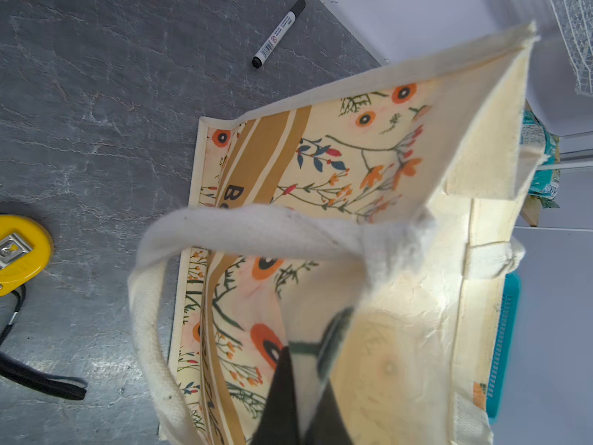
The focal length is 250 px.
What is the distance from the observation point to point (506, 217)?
0.669 feet

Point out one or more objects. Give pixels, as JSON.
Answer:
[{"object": "white rope handle", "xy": [242, 227]}]

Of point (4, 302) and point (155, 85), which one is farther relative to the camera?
point (155, 85)

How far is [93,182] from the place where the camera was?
0.256 m

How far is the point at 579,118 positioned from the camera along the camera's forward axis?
53.5cm

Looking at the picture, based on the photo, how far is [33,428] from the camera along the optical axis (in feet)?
0.781

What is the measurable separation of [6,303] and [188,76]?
0.919ft

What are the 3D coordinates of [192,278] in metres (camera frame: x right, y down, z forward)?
(-0.125, 0.062, 0.299)

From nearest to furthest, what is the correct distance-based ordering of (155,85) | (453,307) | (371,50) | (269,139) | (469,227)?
(269,139) < (469,227) < (453,307) < (155,85) < (371,50)

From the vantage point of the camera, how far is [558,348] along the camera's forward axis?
0.608 meters

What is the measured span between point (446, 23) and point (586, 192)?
1.867ft

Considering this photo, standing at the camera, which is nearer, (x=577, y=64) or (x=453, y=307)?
(x=453, y=307)

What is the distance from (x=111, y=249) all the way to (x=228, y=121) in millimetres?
196

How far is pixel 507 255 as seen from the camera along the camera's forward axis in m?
0.225

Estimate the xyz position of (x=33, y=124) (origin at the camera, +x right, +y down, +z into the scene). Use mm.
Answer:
(-246, -86, 230)

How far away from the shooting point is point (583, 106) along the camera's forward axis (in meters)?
0.508

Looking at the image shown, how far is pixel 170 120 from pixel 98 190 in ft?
0.348

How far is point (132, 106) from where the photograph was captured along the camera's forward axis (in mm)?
272
